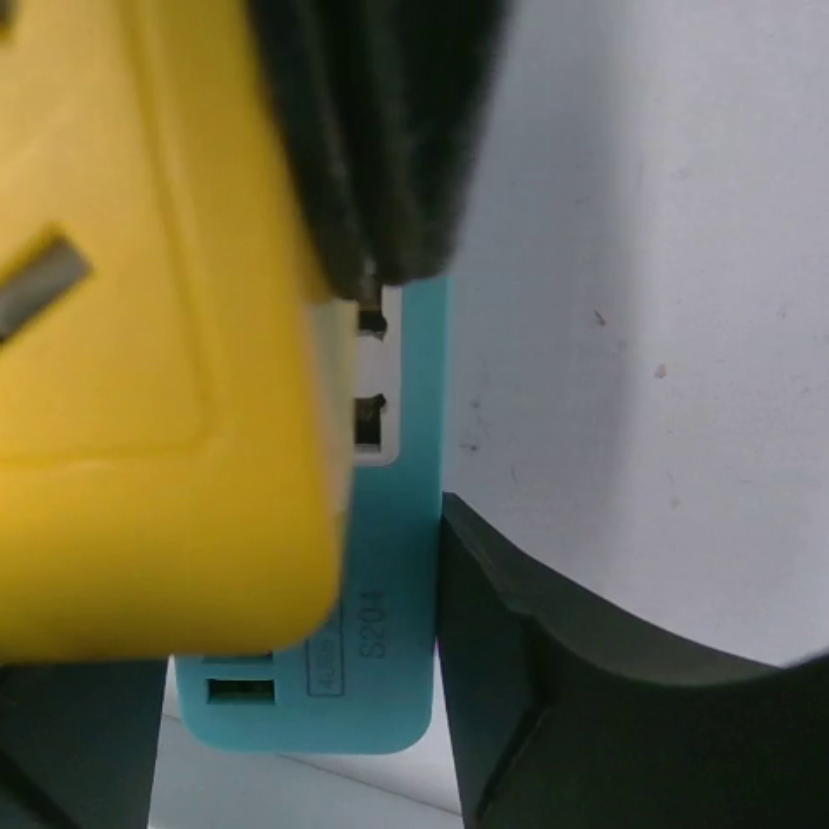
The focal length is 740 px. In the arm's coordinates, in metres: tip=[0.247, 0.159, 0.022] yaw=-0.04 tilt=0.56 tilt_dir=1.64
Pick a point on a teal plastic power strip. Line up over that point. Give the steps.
Teal plastic power strip: at (327, 698)
Where the gripper would land: (310, 483)
Error right in the picture ≈ 0.006 m
Error up in the picture ≈ -0.028 m
Picture right, in the arm's axes = (cos(yaw), sin(yaw)) = (cos(-0.04), sin(-0.04)) = (0.999, -0.040)
Picture up, in the arm's axes = (-sin(yaw), cos(yaw)) = (0.040, 0.999)
Move = error right × picture right + error up × picture up = 0.006 × (0.999, -0.040) + (-0.028) × (0.040, 0.999) = (0.005, -0.028) m
Goal = tip + move = (0.247, 0.159) + (0.005, -0.028) = (0.252, 0.131) m
Distance to move = √(0.005² + (-0.028)²) = 0.028 m
Lined up to begin with (within 0.02 m)? 0.028 ≥ 0.02, so no
